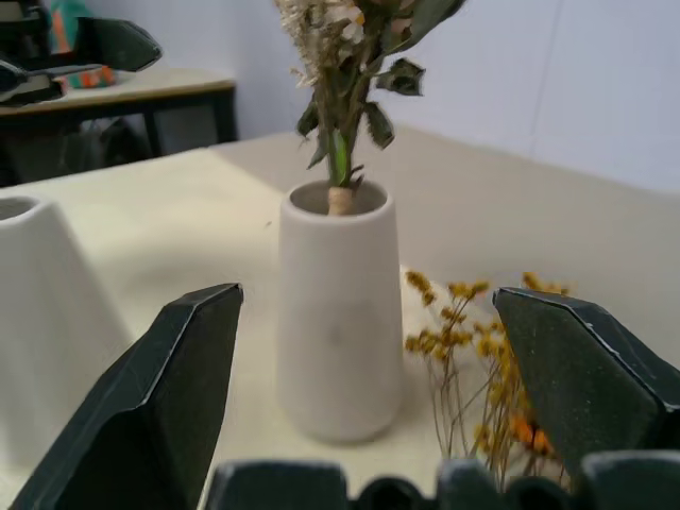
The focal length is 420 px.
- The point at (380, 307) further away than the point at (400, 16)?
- Yes
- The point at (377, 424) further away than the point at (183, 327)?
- Yes
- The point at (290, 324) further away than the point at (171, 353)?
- Yes
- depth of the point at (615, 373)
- 6.5 centimetres
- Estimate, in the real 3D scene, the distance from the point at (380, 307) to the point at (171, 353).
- 15.7 centimetres
